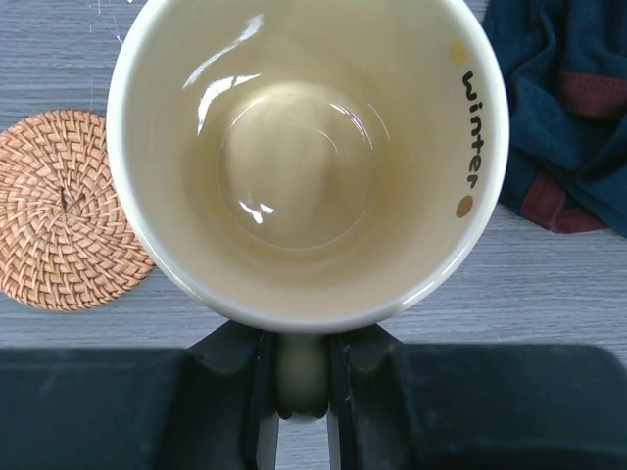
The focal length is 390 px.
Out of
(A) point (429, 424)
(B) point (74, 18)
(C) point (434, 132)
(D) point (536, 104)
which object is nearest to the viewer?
(A) point (429, 424)

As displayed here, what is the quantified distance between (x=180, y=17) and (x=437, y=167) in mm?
68

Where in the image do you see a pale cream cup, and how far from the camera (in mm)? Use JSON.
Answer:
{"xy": [304, 147], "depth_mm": 133}

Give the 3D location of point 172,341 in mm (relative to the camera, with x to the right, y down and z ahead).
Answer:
(-70, 53, 198)

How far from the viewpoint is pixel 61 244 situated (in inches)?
7.47

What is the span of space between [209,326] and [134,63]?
0.490 ft

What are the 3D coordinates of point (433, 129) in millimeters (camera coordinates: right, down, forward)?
(32, -28, 99)

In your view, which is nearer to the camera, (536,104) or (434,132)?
(434,132)

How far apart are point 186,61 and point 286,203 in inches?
2.23

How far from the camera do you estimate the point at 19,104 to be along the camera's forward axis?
0.194 meters

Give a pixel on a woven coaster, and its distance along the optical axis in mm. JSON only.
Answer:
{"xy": [64, 211], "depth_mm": 190}

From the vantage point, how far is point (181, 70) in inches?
3.59

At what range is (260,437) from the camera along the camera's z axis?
0.065 meters

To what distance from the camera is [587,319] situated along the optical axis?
21.8 cm

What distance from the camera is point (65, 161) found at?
19.1cm

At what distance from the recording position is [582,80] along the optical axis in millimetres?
175

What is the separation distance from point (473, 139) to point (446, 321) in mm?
148

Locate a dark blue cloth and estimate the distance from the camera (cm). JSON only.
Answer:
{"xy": [568, 108], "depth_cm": 18.0}

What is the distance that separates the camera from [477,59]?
0.264ft

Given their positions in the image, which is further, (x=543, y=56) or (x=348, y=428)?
(x=543, y=56)
